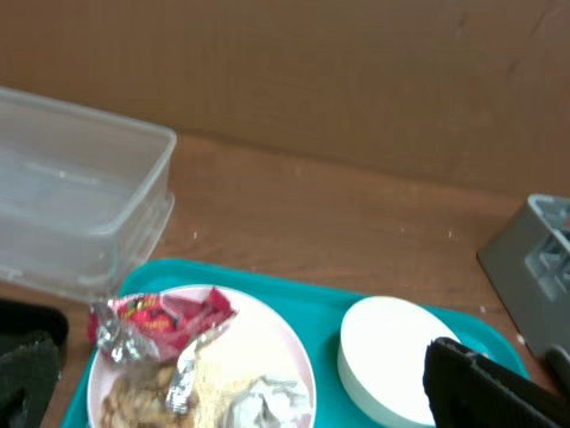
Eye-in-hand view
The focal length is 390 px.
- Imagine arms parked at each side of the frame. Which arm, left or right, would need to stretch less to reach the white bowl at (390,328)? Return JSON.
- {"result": "right"}
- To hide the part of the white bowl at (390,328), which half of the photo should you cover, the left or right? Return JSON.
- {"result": "right"}
